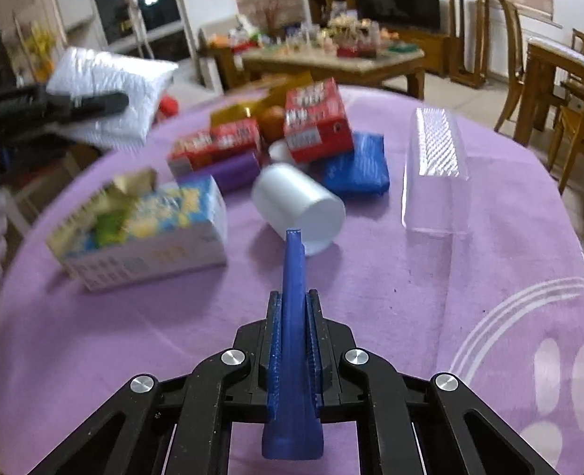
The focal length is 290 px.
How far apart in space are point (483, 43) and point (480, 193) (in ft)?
11.381

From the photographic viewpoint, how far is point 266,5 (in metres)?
3.218

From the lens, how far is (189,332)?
18.1cm

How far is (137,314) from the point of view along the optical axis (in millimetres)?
196

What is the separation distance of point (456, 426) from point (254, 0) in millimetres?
4567

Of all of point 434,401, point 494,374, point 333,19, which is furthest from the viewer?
point 333,19

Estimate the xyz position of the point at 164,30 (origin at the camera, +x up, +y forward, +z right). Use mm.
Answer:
(2626, 2749, -1619)

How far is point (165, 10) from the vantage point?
2.583 meters

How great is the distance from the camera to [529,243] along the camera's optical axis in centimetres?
17.4

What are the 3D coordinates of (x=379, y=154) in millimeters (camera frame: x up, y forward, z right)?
(80, 266, 85)

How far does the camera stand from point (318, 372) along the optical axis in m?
0.074

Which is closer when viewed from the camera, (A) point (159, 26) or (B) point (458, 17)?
(B) point (458, 17)

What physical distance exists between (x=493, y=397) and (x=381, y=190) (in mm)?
189

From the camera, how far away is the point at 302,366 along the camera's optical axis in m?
0.093

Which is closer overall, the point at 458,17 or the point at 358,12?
the point at 458,17

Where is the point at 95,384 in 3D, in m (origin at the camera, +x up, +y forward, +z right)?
(-0.107, 0.156, -0.142)

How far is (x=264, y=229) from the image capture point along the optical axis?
239 mm

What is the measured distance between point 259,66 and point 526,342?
276.6 cm

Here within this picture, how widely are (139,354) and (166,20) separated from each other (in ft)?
13.351

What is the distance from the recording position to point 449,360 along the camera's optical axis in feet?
0.441

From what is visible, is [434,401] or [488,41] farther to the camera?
[488,41]

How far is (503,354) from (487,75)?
3.841 m

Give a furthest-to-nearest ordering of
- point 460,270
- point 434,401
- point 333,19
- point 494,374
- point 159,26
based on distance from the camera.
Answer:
point 333,19 > point 159,26 > point 460,270 > point 494,374 > point 434,401
